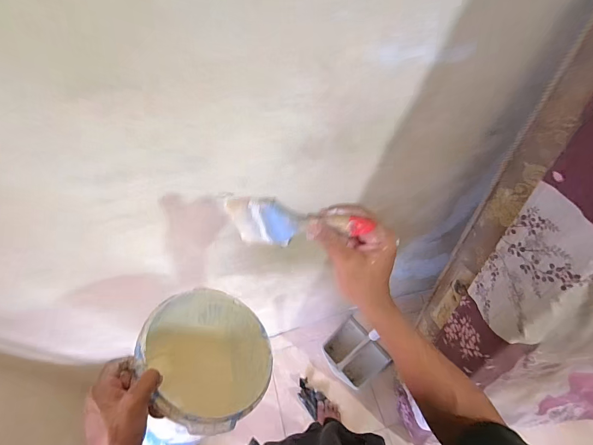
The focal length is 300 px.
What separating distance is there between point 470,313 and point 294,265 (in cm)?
45.5

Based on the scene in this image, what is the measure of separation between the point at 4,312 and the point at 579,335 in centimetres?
124.5

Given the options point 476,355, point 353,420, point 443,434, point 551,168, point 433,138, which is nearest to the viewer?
point 443,434

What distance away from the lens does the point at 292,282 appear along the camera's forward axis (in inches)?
38.53

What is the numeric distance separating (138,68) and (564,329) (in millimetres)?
844

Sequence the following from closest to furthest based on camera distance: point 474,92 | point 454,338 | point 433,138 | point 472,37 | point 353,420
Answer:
point 472,37 < point 474,92 < point 433,138 < point 454,338 < point 353,420

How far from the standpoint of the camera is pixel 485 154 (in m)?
0.671

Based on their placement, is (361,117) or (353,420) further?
(353,420)

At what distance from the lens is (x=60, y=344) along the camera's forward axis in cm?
82.8

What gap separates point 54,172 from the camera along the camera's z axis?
411 mm

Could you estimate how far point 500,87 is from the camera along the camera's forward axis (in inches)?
20.93

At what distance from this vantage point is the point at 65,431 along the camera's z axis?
861 millimetres

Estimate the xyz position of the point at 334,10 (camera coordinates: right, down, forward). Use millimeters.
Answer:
(46, -254, 365)

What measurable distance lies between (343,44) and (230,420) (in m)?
0.518

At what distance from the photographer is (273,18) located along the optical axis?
0.363m

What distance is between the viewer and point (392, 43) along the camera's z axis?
394mm

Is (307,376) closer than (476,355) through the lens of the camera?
No

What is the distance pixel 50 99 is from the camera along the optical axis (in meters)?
0.347

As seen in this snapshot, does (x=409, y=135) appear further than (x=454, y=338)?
No

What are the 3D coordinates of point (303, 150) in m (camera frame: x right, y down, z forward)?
(0.012, -0.121, 0.511)

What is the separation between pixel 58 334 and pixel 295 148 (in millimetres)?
819

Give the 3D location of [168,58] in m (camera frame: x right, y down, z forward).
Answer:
(-0.145, -0.186, 0.345)

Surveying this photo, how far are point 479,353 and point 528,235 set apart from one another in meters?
0.312
